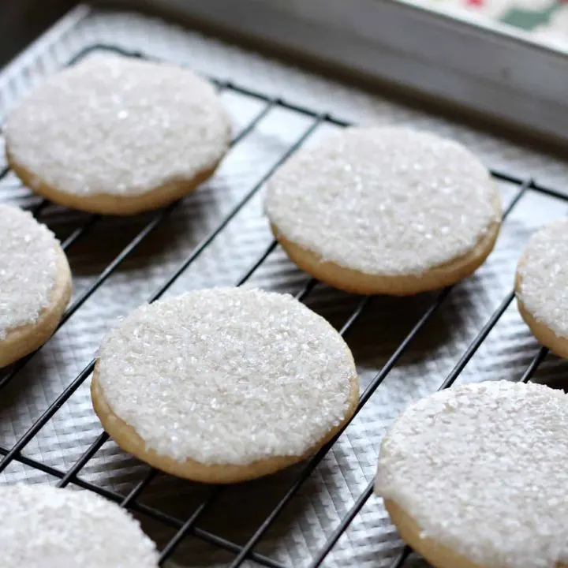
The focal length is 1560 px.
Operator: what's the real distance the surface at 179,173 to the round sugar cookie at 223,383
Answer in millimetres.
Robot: 92 mm
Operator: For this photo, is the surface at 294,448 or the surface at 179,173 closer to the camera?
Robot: The surface at 294,448
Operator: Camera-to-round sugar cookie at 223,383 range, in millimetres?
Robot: 409 mm
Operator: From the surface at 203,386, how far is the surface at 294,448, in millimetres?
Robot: 30 mm
